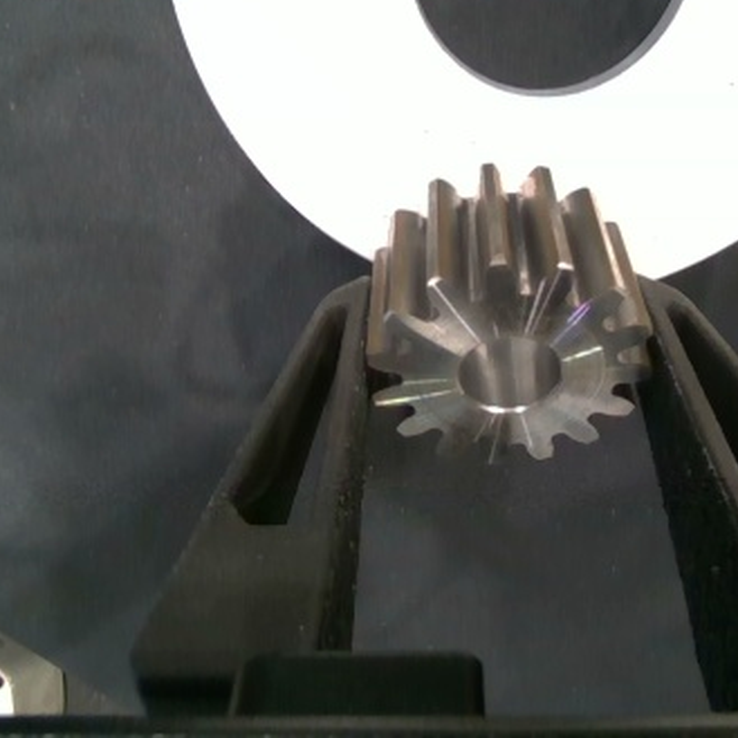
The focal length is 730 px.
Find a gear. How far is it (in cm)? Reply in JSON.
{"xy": [508, 324], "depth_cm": 10.2}
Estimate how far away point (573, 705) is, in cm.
23.7
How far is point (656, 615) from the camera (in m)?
0.216
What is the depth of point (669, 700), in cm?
23.5
